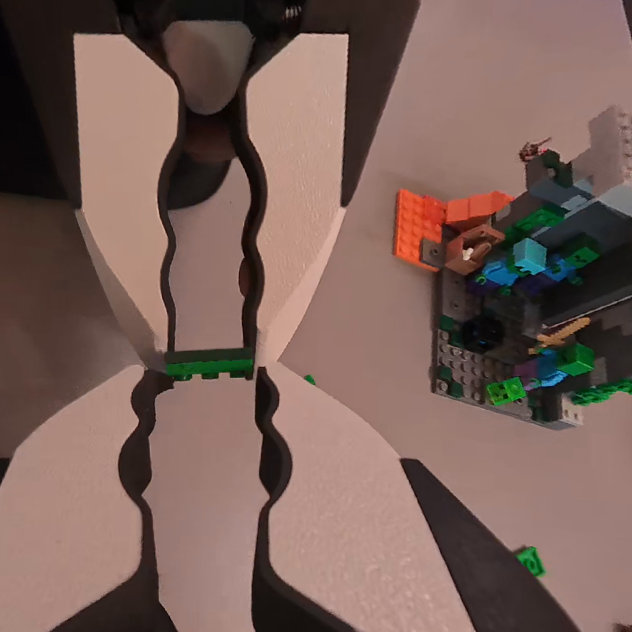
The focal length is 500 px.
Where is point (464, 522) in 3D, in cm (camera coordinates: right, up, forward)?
(2.4, -3.4, 8.4)

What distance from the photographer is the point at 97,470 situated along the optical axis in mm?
81

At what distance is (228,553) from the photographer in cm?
20.8

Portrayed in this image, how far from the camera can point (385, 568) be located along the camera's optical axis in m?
0.07

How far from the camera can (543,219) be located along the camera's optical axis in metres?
0.32

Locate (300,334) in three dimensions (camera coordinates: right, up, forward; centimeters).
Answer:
(-1.0, -1.1, 27.5)

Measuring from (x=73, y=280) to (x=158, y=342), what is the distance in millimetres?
108

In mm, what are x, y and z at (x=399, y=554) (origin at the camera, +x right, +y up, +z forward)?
(12, -36, 75)

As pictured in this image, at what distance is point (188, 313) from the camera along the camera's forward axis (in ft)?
0.80

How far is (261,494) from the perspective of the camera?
22.8cm

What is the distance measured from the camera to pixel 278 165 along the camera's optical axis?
0.14 meters

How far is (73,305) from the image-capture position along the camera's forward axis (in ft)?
0.71

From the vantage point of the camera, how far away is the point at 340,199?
14.8cm
